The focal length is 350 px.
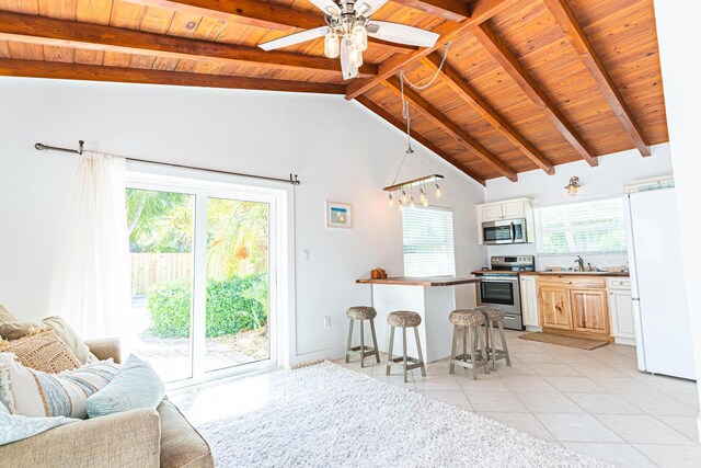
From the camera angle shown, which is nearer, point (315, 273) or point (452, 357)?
point (452, 357)

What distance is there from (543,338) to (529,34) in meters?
3.85

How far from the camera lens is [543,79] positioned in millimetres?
3982

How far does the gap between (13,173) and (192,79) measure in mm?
1706

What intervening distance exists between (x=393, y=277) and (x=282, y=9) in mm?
3333

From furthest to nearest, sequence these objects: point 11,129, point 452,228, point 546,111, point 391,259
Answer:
point 452,228 > point 391,259 > point 546,111 > point 11,129

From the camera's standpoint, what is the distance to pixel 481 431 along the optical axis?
2.37 metres

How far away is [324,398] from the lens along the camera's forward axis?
9.85ft

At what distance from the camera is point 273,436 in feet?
7.84

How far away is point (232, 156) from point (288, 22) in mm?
1492

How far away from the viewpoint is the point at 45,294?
270 cm

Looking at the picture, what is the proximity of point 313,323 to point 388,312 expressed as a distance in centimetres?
92

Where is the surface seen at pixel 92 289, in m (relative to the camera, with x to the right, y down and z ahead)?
(-2.04, 0.44, 2.78)

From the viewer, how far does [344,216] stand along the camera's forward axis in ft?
14.9

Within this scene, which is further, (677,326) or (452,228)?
(452,228)

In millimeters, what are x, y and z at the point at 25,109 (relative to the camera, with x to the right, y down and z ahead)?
(-2550, -980, 2754)

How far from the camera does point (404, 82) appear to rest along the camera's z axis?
175 inches

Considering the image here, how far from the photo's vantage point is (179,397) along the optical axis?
314 cm

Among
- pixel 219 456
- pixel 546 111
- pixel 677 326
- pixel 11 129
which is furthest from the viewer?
pixel 546 111

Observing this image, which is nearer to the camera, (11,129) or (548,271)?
(11,129)

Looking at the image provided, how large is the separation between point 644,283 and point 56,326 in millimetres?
4794

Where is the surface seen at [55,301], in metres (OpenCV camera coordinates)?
(-2.28, 0.52, 2.71)

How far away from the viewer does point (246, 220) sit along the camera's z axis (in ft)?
13.0
